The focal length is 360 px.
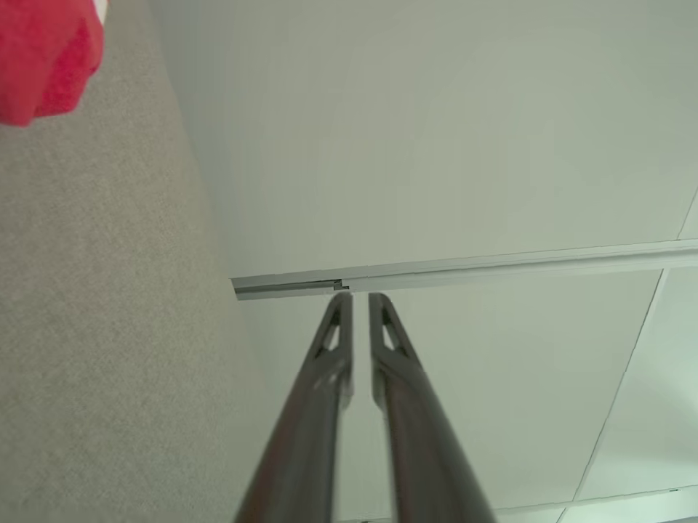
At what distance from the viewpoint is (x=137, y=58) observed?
0.262 meters

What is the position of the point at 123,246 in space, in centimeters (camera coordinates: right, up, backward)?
(-14.0, 0.9, -22.8)

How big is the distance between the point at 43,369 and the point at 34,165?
0.094m

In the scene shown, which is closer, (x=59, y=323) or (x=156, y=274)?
(x=59, y=323)

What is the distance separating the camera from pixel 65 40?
0.112m

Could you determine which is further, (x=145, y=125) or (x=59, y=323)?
(x=145, y=125)

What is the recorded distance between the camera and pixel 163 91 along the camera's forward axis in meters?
0.300

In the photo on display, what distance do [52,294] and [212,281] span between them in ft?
0.629

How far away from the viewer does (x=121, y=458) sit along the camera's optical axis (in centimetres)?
21.1

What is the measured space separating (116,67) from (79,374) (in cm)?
19.2

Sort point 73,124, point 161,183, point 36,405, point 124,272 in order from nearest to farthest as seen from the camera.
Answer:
point 36,405 → point 73,124 → point 124,272 → point 161,183

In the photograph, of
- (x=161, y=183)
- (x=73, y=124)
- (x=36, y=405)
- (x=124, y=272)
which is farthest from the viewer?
(x=161, y=183)

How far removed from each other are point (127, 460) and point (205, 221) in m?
0.214

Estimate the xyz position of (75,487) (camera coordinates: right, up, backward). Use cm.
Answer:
(-13.4, -11.1, -17.7)

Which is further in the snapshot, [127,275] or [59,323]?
[127,275]

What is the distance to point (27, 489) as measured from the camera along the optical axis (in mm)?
153

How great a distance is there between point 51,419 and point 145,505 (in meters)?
0.102

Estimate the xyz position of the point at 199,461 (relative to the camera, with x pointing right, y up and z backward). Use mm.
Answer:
(-124, -167, -305)

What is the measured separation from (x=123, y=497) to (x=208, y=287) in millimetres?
180

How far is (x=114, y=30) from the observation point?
237 millimetres

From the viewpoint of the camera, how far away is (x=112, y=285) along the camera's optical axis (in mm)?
215

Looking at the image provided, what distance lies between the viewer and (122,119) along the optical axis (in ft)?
0.779

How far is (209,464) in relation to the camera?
0.325m
